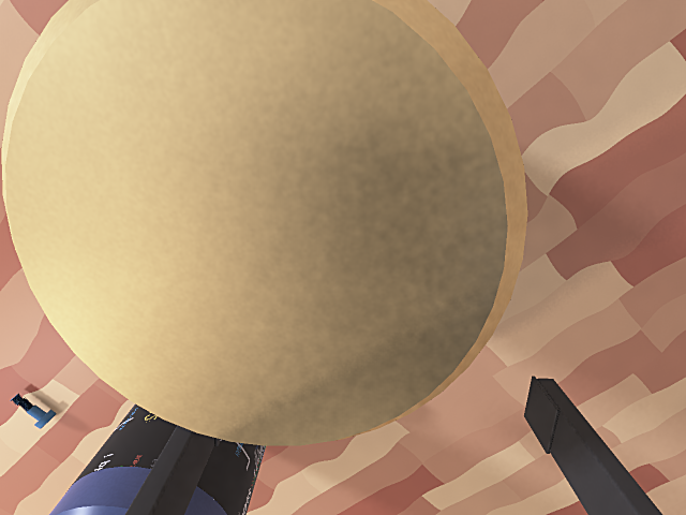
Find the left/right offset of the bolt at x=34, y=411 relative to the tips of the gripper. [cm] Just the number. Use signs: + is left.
+17.5
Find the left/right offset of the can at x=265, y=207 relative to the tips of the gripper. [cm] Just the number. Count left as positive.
+2.0
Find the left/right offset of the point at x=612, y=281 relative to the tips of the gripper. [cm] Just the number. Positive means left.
-10.5
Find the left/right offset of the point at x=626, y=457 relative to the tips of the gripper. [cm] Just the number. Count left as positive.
-13.7
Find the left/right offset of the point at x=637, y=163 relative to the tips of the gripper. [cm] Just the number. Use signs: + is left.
-10.3
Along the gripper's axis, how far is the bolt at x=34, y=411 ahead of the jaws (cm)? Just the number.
6.0
